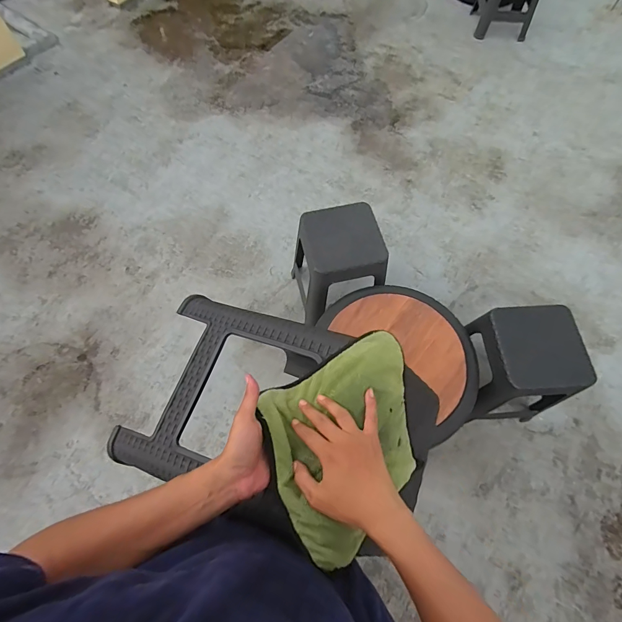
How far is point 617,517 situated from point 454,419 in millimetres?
861

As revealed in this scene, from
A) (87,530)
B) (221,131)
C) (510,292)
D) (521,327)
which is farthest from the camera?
(221,131)

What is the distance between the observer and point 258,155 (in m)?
2.08

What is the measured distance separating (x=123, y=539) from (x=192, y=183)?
1.96m

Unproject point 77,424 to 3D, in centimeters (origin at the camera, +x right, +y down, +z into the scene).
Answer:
(-94.3, 45.6, 144.9)

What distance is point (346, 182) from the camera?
2.02 m

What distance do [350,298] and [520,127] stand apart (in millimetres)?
1827

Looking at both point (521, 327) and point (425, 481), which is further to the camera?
point (425, 481)

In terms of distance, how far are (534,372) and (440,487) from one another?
597 mm

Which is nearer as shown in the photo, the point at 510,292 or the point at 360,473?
the point at 360,473

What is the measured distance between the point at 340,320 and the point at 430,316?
0.30 meters

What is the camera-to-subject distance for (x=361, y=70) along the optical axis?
246.8 centimetres

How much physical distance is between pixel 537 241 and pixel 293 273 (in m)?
1.27

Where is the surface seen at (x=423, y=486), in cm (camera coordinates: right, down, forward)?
(43.8, 68.2, 140.2)

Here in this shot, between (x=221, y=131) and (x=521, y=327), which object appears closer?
(x=521, y=327)

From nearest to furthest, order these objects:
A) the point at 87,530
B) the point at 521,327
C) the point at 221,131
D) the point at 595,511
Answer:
the point at 87,530 < the point at 521,327 < the point at 595,511 < the point at 221,131

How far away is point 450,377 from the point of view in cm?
114.3

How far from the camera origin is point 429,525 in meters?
1.34

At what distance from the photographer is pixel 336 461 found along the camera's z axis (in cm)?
42.2

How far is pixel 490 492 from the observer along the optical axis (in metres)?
1.40

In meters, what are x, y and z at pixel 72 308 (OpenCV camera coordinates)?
(-1.102, -0.013, 1.660)

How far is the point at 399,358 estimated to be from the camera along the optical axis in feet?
1.67

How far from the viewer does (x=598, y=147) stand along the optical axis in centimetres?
207.4
